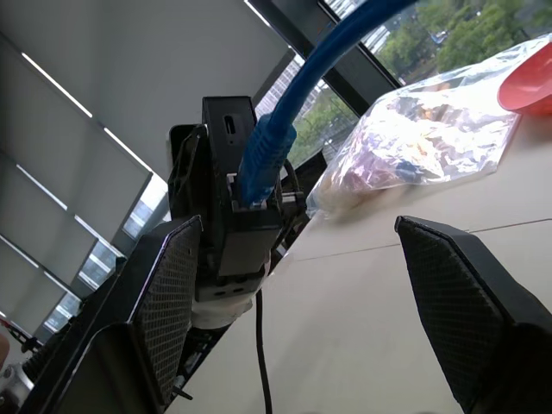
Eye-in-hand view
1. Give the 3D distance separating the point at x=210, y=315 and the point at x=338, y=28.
6.5 in
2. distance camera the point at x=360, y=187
21.1 in
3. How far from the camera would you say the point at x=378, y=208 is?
21.0 in
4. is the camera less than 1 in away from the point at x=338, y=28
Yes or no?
No
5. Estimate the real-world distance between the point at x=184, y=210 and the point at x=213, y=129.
1.5 in
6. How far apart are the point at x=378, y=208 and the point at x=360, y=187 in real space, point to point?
1.7 in
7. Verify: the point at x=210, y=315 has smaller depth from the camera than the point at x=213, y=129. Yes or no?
No
